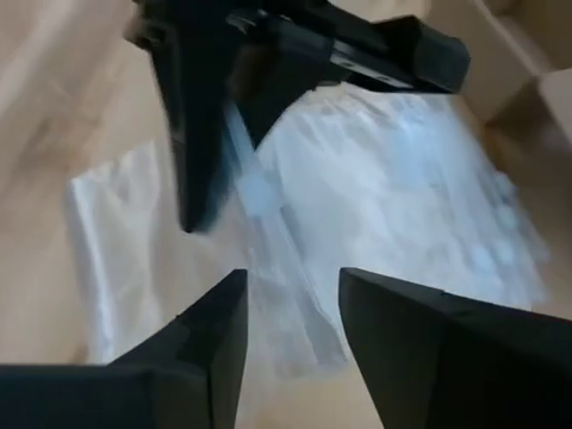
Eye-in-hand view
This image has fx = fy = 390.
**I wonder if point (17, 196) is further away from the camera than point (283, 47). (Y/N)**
Y

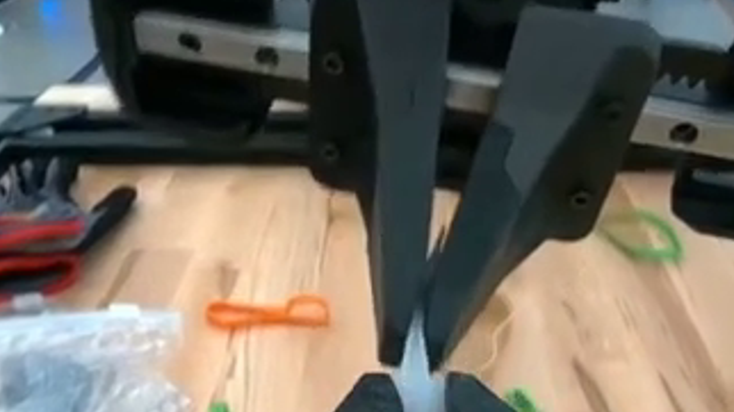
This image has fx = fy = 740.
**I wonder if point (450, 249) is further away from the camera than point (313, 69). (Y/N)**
N

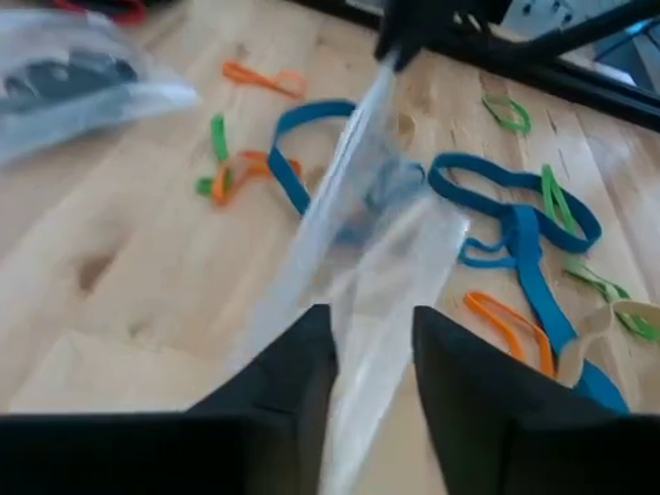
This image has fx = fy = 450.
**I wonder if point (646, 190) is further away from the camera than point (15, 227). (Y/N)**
Y

